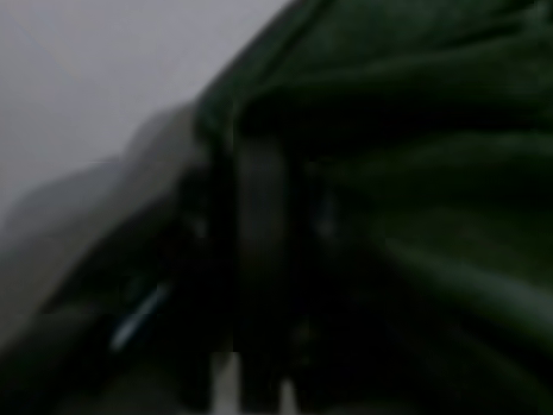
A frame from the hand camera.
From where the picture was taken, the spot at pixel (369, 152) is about 126 mm away.
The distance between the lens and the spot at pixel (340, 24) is 124 mm.
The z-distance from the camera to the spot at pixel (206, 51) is 114 mm.
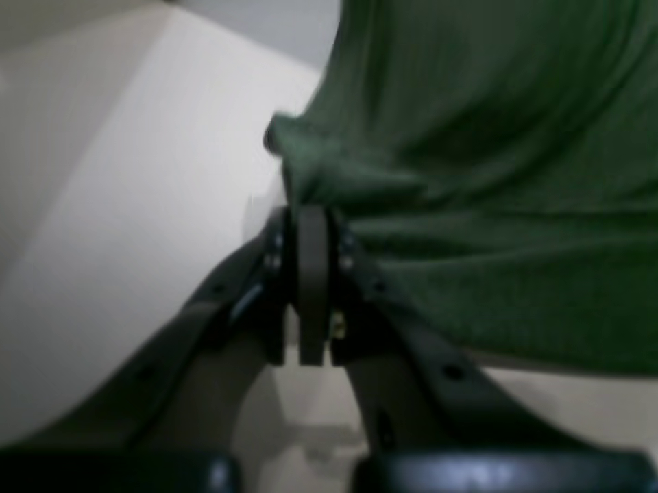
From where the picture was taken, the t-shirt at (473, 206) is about 252 mm away.
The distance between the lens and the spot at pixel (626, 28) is 261 mm.
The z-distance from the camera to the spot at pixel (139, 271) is 275 mm.
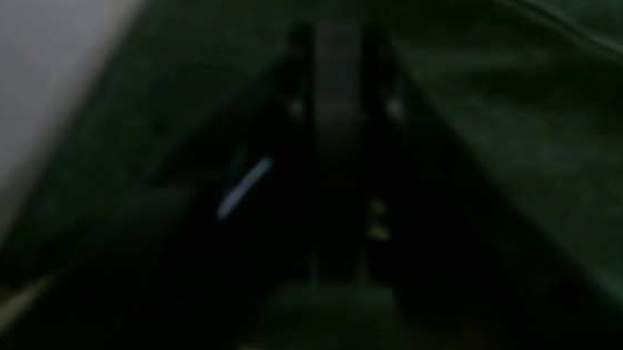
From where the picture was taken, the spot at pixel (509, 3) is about 148 mm away.
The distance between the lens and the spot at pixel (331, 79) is 100 mm.
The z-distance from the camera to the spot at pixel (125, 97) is 137 mm.
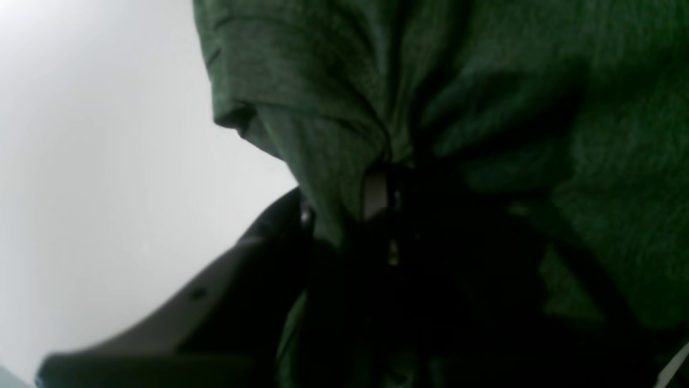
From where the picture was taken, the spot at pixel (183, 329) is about 53 mm away.
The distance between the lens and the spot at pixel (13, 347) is 206 mm.
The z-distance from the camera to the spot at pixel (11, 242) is 164 mm.
